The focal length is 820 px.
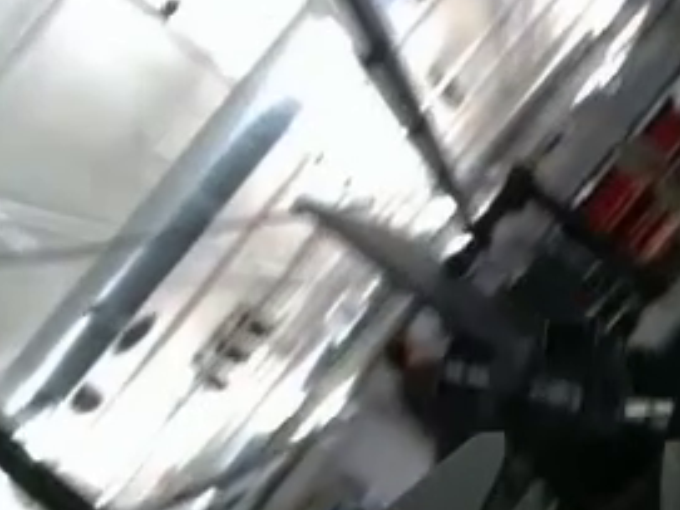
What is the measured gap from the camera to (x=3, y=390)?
3539mm

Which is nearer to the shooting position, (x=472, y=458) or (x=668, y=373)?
(x=472, y=458)

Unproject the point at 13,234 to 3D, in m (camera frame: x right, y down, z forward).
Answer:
(-1.179, -0.060, 3.338)

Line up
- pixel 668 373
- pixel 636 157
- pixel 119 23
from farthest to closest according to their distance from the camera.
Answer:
1. pixel 636 157
2. pixel 119 23
3. pixel 668 373

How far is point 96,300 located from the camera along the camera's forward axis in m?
3.564

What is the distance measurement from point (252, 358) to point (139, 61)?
1567mm

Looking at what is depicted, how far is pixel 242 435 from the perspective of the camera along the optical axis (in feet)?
13.437

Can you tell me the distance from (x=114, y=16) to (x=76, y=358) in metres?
1.419

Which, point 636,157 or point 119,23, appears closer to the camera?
point 119,23

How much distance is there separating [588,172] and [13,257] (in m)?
2.638

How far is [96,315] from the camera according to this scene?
3.589 metres

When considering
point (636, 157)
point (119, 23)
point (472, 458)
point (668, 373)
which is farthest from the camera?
point (636, 157)

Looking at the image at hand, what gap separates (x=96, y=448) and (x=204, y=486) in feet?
1.710

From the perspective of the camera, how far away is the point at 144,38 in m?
3.174

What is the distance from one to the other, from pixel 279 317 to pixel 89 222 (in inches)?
40.68

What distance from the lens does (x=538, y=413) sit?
1.882ft

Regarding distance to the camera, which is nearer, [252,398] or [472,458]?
[472,458]

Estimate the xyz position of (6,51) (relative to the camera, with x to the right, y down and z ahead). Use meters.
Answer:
(-1.001, -0.617, 2.832)

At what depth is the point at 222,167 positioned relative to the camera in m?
3.594

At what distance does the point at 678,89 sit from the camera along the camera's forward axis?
4.008 metres

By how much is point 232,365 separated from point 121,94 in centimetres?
148.2

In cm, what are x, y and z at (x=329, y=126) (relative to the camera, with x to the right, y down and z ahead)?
(-2.3, -57.9, 388.1)

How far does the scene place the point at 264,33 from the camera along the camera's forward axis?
3.544 meters
